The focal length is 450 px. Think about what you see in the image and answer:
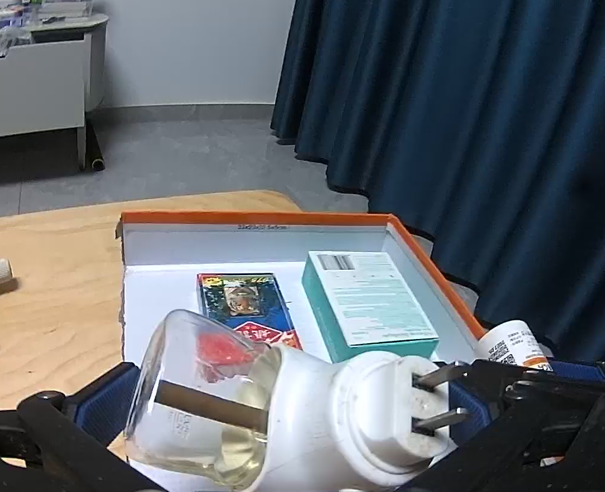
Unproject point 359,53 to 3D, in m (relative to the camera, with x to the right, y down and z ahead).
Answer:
(0.169, -0.559, 1.214)

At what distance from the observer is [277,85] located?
5.617ft

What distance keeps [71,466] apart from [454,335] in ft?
0.917

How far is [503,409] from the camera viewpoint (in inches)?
3.68

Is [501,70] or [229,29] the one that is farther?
[229,29]

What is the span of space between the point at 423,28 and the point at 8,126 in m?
1.082

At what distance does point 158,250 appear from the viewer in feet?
1.081

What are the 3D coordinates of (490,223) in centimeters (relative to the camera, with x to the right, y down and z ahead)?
(44.1, -5.5, 99.2)

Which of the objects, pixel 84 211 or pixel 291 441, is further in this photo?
pixel 84 211

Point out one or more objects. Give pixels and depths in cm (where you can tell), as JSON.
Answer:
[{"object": "orange-rimmed box", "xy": [431, 270], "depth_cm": 33.2}, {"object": "mosquito repellent plug", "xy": [286, 408]}, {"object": "worktop", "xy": [46, 276], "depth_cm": 30.3}]

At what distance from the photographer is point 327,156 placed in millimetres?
1492

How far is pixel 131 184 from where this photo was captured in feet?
3.917

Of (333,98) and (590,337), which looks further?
(333,98)

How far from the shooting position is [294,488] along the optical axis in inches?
4.03

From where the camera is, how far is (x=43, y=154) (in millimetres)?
1236

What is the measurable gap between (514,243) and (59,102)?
1118 millimetres

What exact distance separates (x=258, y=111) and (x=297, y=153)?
0.339 m

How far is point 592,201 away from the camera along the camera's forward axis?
0.761 meters
